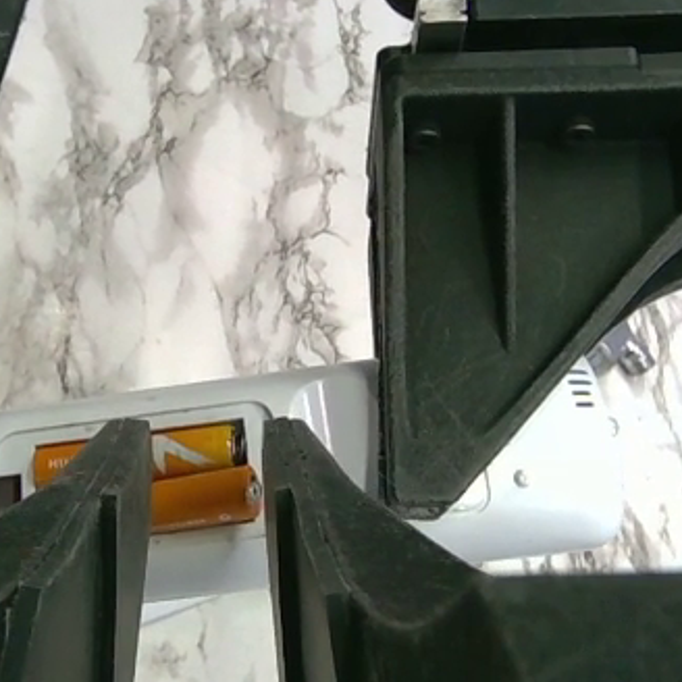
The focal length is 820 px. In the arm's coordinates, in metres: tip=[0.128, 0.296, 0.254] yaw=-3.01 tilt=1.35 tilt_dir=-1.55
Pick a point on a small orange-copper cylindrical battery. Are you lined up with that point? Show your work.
Small orange-copper cylindrical battery: pixel (208, 497)
Going straight down, the gripper lands at: (172, 463)
Error right in the picture ≈ 0.006 m
Error up in the picture ≈ -0.007 m
Picture right, in the arm's axes = (cos(yaw), sin(yaw)) = (cos(-3.01), sin(-3.01)) = (-0.991, -0.131)
Picture up, in the arm's axes = (-sin(yaw), cos(yaw)) = (0.131, -0.991)
Move = error right * picture right + error up * picture up = 0.006 * (-0.991, -0.131) + (-0.007) * (0.131, -0.991) = (-0.007, 0.006) m
Goal = tip + move = (0.128, 0.296) + (-0.007, 0.006) = (0.121, 0.302) m
Length of the move = sqrt((-0.007)^2 + 0.006^2) = 0.009 m
Lined up (within 0.02 m)? 0.009 < 0.02, so yes
